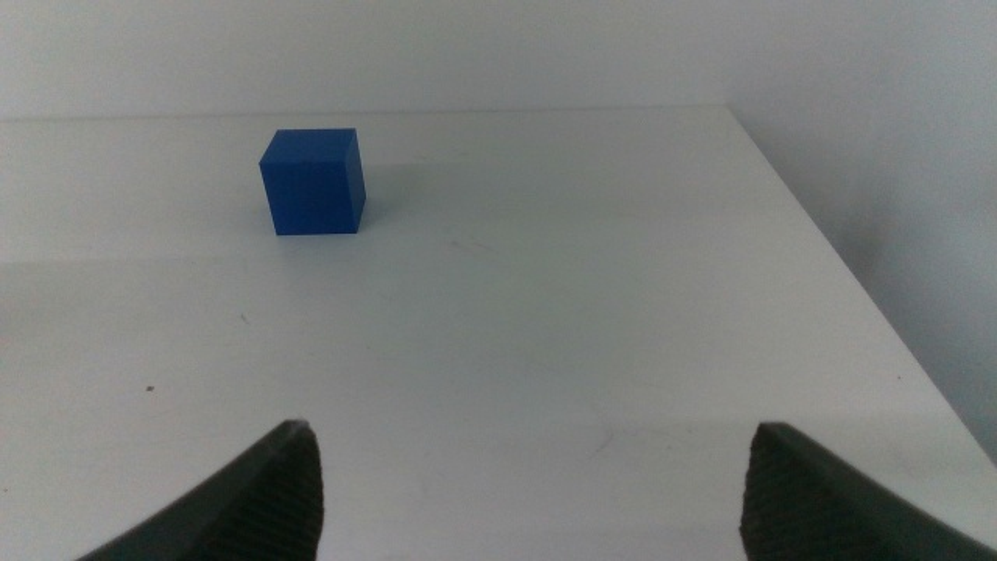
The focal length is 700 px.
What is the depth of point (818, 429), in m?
0.316
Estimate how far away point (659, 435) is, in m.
0.316
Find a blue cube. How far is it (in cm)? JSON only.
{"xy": [309, 164], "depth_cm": 42.7}
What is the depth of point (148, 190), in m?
0.509
